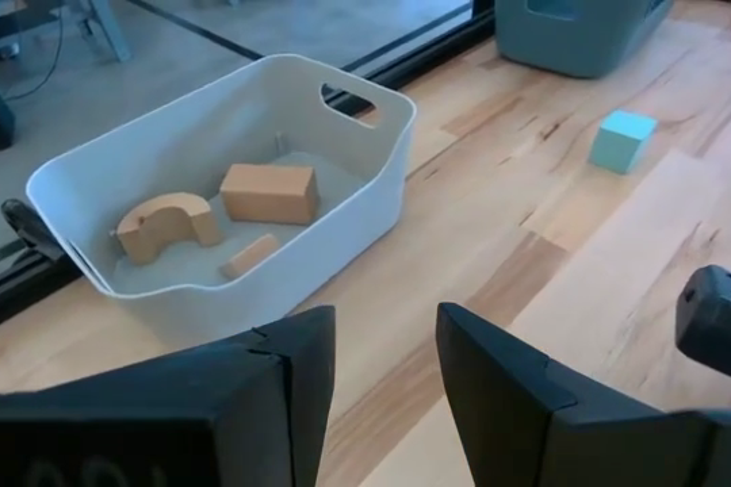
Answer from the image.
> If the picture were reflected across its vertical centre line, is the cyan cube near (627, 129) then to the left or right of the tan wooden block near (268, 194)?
left
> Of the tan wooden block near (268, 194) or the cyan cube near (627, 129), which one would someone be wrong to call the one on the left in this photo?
the cyan cube
